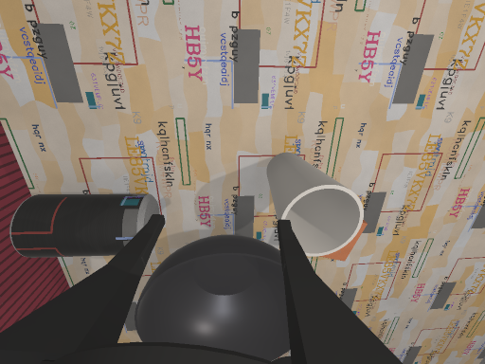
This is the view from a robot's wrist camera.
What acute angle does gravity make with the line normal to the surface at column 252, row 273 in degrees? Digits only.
1

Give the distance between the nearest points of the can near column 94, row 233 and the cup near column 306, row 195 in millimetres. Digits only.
128

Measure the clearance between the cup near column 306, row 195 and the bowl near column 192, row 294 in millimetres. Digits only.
42

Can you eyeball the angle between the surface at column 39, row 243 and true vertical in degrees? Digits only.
87

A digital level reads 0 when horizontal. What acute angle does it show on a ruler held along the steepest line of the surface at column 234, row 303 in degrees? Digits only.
31

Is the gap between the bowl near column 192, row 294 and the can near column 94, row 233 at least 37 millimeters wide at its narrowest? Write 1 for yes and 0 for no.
0

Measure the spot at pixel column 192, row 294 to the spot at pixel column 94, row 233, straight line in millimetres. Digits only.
180

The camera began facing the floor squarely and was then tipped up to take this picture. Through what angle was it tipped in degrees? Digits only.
24

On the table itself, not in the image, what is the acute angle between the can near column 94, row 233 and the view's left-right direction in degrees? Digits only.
2

